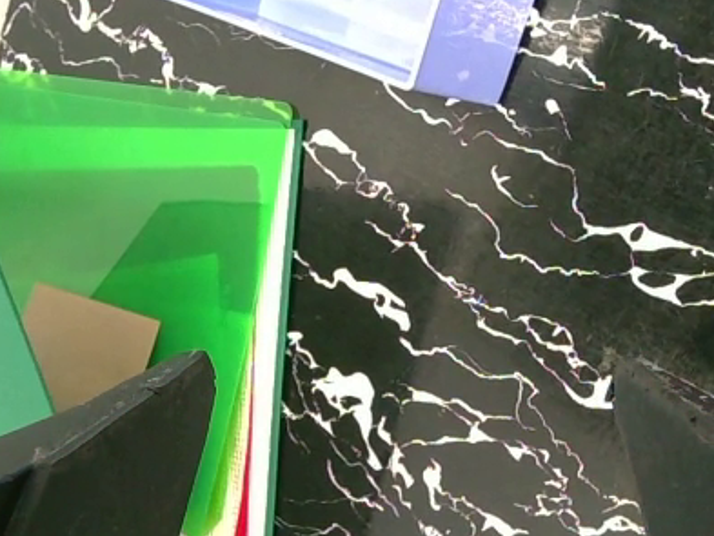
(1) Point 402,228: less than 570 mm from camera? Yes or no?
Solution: yes
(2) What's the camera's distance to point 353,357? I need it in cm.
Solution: 36.5 cm
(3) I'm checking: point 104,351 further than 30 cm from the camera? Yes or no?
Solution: yes
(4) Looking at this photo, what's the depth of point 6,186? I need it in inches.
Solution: 21.7 in
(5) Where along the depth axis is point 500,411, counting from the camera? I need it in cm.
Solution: 31.4 cm
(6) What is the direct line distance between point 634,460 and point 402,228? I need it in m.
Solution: 0.222 m
